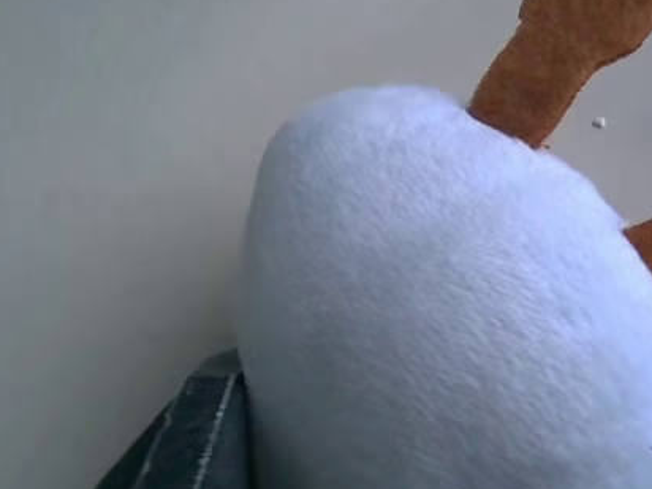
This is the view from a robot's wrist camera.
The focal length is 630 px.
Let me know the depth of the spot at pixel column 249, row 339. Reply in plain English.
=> The camera's distance to the spot at pixel column 249, row 339 comes out to 7.7 centimeters.
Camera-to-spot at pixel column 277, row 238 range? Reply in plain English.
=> The distance between the lens and the spot at pixel column 277, row 238 is 7.5 centimeters.
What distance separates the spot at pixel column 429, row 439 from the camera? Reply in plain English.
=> Looking through the camera, the spot at pixel column 429, row 439 is about 6.2 centimeters away.
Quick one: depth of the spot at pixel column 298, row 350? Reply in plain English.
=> From the lens, the spot at pixel column 298, row 350 is about 7.0 centimeters away.
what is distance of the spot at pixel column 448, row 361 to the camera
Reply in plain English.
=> The depth at the spot at pixel column 448, row 361 is 6.2 centimeters.
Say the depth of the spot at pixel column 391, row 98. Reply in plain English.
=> In this image, the depth of the spot at pixel column 391, row 98 is roughly 8.3 centimeters.
